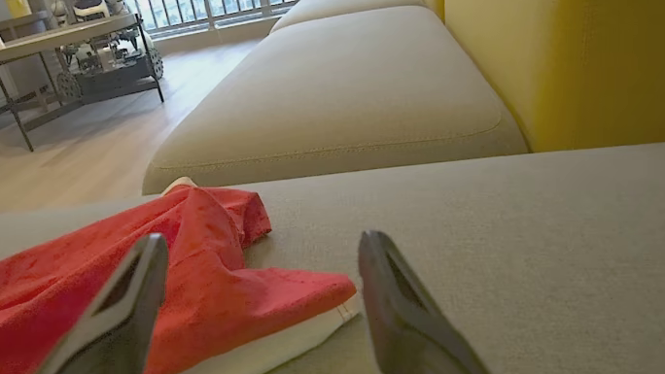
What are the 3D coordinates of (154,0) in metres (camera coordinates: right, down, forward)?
(-1.303, -1.381, 3.350)

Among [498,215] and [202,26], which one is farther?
[202,26]

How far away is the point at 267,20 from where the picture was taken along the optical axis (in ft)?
10.844

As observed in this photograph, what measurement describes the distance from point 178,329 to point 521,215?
0.828ft

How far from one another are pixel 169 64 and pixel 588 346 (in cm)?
308.7

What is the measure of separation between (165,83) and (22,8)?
0.902 meters

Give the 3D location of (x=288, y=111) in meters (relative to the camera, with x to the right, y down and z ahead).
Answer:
(-0.068, -0.117, 0.741)

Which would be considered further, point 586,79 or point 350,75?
point 350,75

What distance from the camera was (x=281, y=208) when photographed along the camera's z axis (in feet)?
1.370

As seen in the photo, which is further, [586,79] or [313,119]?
[313,119]

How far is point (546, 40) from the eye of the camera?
57.5 cm

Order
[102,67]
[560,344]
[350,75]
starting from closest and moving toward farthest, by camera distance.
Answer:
[560,344] → [350,75] → [102,67]

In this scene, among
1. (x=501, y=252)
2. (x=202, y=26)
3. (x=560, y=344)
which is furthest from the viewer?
(x=202, y=26)

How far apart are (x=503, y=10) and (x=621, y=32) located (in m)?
0.257

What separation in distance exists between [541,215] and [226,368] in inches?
9.47

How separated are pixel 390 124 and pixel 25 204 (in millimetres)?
1284

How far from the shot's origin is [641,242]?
1.053ft

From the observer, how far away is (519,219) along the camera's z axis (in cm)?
35.9

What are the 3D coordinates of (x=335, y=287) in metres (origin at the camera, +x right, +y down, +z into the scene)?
(0.001, 0.050, 0.251)

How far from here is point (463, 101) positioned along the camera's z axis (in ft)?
2.225

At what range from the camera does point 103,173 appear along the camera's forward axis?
5.074 feet

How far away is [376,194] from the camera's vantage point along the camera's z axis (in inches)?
16.49

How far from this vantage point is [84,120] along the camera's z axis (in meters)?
2.115
